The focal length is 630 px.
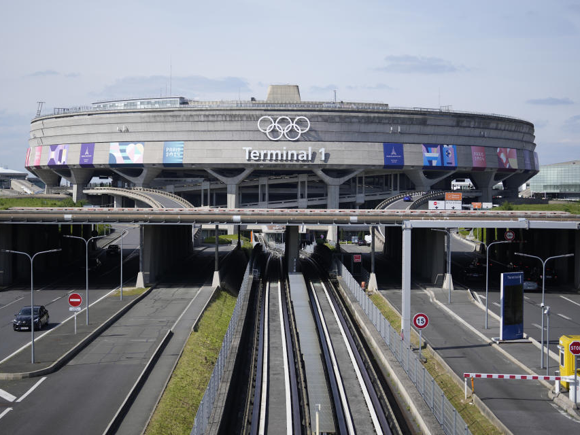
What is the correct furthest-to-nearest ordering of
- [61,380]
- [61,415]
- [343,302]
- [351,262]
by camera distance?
[351,262] → [343,302] → [61,380] → [61,415]

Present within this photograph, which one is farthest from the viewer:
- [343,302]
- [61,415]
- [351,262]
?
[351,262]

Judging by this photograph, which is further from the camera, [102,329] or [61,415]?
[102,329]

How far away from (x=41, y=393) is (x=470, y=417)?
1965 cm

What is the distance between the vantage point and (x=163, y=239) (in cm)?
6921

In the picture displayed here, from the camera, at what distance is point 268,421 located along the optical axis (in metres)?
29.3

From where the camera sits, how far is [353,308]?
5269 centimetres

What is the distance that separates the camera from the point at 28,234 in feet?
217

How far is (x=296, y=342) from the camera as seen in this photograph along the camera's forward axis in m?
45.0

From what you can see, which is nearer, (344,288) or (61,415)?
(61,415)

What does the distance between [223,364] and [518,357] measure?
16.7 m

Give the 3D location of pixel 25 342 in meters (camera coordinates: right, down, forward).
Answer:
(-16.54, 7.81, 39.73)

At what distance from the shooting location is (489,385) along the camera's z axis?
1209 inches

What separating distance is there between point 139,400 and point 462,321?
26.5 meters

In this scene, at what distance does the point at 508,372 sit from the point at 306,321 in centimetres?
1860

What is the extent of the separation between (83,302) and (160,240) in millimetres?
14277

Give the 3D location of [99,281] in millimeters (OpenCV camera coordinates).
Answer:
(-19699, 6655, 65572)

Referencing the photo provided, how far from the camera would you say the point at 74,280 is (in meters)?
66.6

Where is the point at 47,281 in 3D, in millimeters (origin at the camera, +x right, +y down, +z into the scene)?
(-25189, 6604, 65864)

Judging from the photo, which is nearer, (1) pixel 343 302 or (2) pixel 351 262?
(1) pixel 343 302

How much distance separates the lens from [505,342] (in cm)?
3925

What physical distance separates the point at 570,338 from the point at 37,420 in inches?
930

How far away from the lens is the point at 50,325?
44733 millimetres
